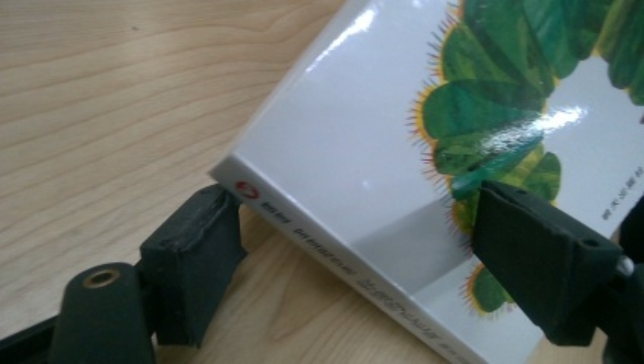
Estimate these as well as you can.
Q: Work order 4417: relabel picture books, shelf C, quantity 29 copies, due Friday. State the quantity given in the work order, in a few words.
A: 29 copies
Q: I want to know how far the surface at (479, 153) is from the camera. Answer in centimeters.
A: Depth: 9.6 cm.
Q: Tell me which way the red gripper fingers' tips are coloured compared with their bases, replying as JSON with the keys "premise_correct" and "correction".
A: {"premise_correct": false, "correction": "The gripper fingers are black, not red."}
Q: Check whether the distance from the camera to the surface at (280, 64) exceeds 40 cm. (Y/N)
A: N
Q: Estimate how far from the lens the book @ (365, 137) is. Answer in centimeters.
A: It's about 8.2 cm away.
Q: Depth reading at the surface at (263, 255), in centimeters?
A: Its depth is about 12.2 cm.
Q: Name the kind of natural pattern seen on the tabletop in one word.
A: Woodgrain
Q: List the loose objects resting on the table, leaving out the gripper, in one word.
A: Book
